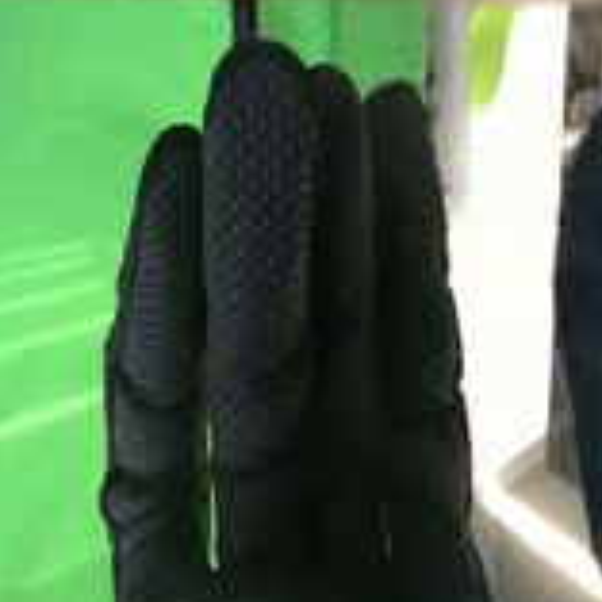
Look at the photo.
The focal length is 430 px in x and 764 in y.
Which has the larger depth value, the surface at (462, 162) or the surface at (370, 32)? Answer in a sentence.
The more distant is the surface at (462, 162).
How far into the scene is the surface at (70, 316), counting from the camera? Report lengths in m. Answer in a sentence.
It's 1.02 metres away.
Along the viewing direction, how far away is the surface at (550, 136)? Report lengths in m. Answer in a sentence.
I'd say 3.00 metres.
